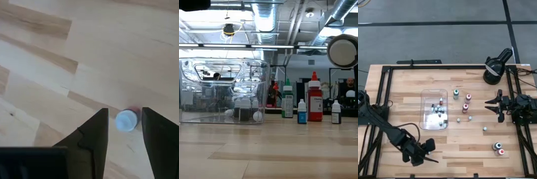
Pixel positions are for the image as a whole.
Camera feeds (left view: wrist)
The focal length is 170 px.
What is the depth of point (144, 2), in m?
0.18
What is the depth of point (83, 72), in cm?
19.8
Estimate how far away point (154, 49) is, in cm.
17.5
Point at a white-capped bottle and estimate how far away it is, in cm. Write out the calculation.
Pixel: (124, 120)
Opposite edges: (128, 108), (128, 131)
Size in pixels = 131 - 108 = 23 px
Physical size ≈ 2.0 cm
Depth = focal length · physical size / size in pixels = 170 · 2.0 / 23 = 14.8 cm
